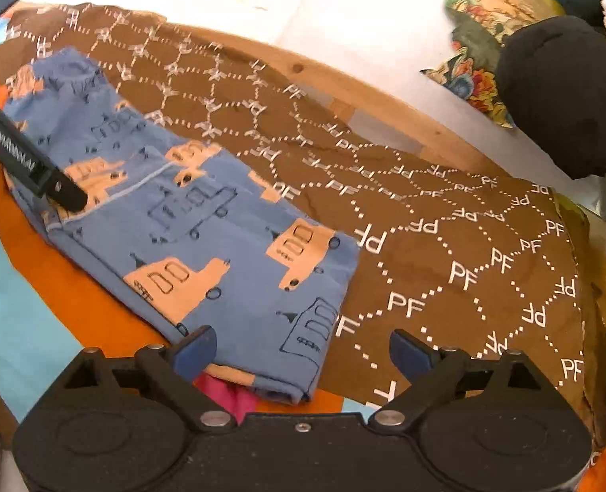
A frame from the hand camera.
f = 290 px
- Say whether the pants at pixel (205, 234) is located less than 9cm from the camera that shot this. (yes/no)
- no
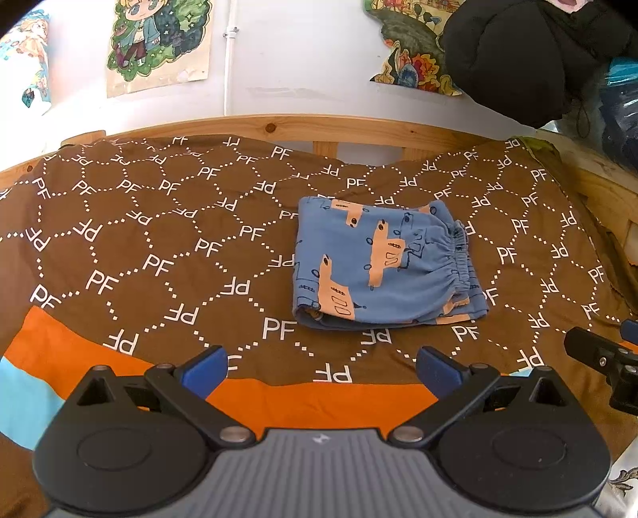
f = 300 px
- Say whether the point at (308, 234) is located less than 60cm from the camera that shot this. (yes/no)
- yes
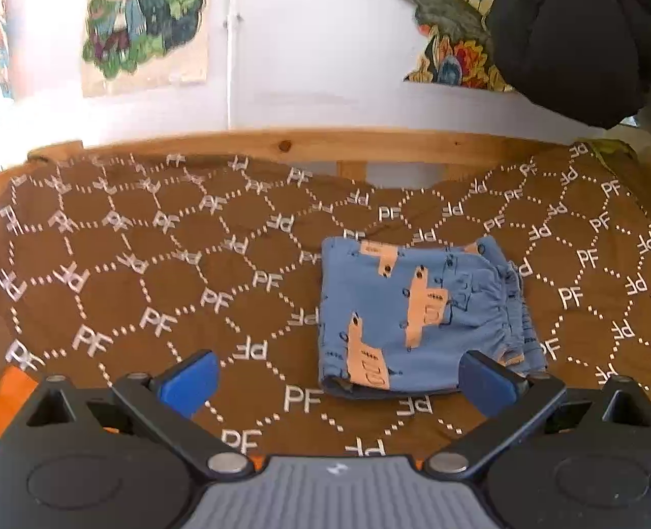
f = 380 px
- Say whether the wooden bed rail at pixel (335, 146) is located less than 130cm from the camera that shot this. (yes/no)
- yes
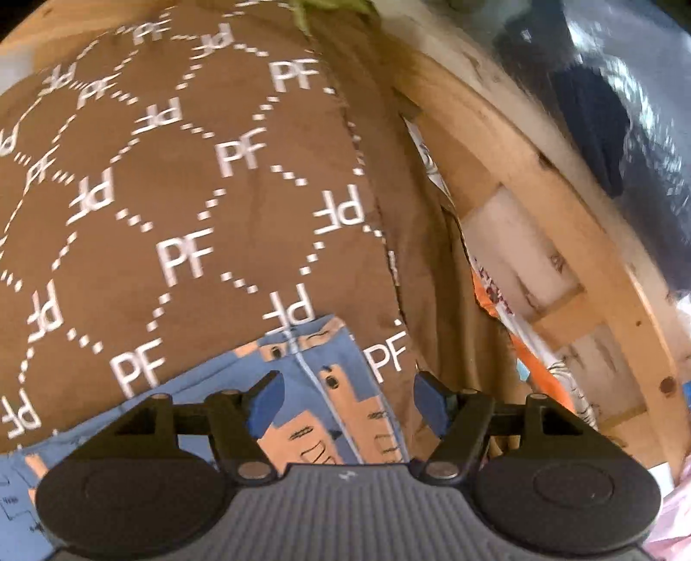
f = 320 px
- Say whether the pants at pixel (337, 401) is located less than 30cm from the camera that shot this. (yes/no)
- yes
